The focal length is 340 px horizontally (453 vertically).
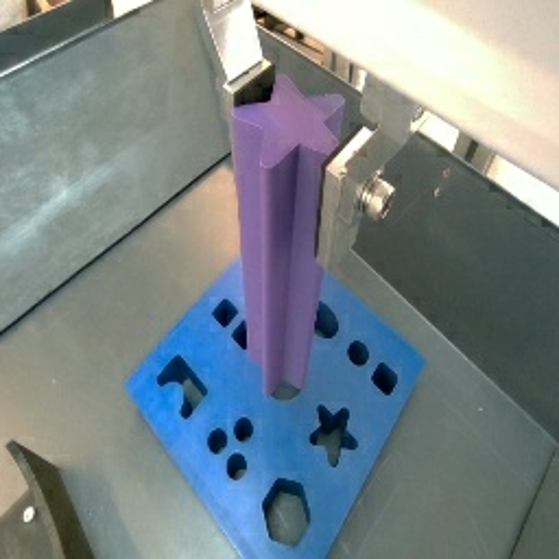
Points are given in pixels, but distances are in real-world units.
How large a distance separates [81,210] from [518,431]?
0.58 m

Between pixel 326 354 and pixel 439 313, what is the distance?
0.16 m

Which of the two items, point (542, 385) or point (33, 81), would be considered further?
point (33, 81)

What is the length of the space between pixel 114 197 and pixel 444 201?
1.437ft

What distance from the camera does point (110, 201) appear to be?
49.1cm

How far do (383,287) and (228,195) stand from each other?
0.26 meters

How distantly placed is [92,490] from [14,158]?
1.075ft

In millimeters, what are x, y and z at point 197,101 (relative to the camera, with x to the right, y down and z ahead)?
(-123, -218, 554)

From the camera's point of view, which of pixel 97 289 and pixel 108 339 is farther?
pixel 97 289

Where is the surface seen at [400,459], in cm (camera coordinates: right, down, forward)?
(13.6, 14.5, 36.2)

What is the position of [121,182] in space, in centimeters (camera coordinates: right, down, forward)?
(-22.3, -10.7, 49.8)

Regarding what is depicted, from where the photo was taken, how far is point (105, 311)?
17.63 inches

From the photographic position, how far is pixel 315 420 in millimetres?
333

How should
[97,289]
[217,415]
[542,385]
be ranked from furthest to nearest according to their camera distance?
[97,289] > [542,385] > [217,415]

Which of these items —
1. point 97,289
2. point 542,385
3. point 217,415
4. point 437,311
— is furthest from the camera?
point 97,289

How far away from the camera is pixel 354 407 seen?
13.35 inches

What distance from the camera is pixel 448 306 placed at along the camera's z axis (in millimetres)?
412

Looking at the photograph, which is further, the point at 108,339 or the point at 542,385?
the point at 108,339

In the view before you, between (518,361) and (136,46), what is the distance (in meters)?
0.58

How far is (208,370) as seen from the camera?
0.36 meters

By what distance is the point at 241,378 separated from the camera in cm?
35.4

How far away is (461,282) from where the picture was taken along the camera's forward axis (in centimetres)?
39.1

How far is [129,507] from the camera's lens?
34.5 centimetres
